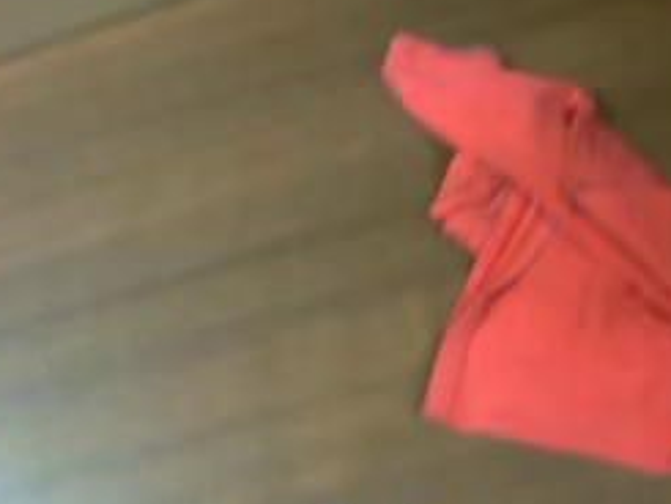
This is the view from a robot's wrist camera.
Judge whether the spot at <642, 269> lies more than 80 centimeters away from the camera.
no
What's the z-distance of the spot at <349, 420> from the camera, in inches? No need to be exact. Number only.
20
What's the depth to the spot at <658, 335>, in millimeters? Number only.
477
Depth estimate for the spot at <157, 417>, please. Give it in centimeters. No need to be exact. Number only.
54
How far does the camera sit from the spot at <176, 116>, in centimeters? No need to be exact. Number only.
63
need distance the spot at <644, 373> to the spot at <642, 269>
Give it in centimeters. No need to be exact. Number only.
6
